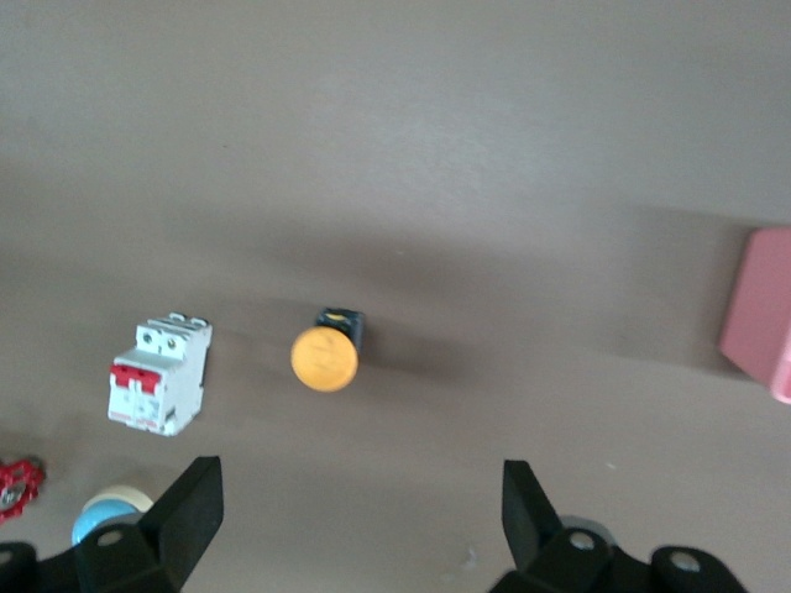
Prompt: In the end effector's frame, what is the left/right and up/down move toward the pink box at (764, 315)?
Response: 24.9 cm right / 3.2 cm up

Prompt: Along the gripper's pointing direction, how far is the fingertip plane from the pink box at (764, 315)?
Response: 14.5 cm

